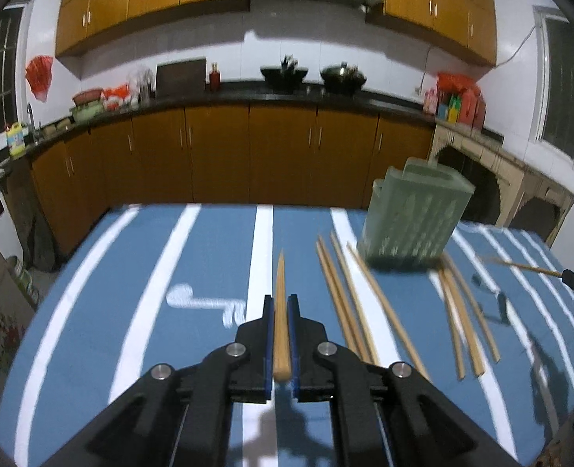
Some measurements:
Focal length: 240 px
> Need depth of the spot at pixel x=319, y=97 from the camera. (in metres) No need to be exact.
1.25 metres.
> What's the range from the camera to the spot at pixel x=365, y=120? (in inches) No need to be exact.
50 inches.
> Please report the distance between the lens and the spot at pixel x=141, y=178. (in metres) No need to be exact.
1.40 metres.
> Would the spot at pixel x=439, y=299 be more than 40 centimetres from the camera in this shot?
Nope.
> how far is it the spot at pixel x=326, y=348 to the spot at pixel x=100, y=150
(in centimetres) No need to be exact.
185 centimetres.
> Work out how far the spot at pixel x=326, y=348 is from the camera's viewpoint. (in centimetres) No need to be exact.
7 centimetres.
